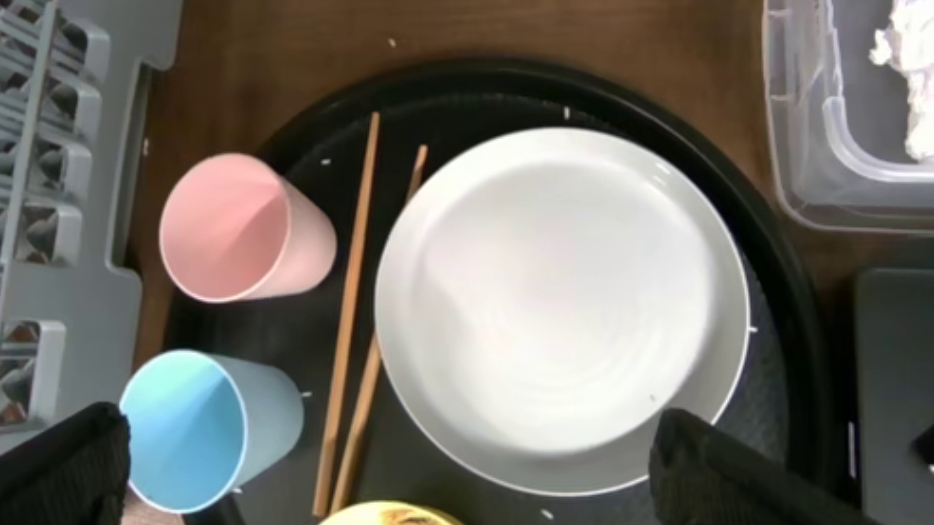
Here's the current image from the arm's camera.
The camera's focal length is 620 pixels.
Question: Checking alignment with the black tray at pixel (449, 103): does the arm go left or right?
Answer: My answer: right.

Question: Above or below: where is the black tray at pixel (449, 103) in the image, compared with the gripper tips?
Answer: The black tray at pixel (449, 103) appears above the gripper tips in the image.

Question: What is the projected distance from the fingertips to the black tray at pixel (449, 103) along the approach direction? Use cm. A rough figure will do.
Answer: Something like 30cm.

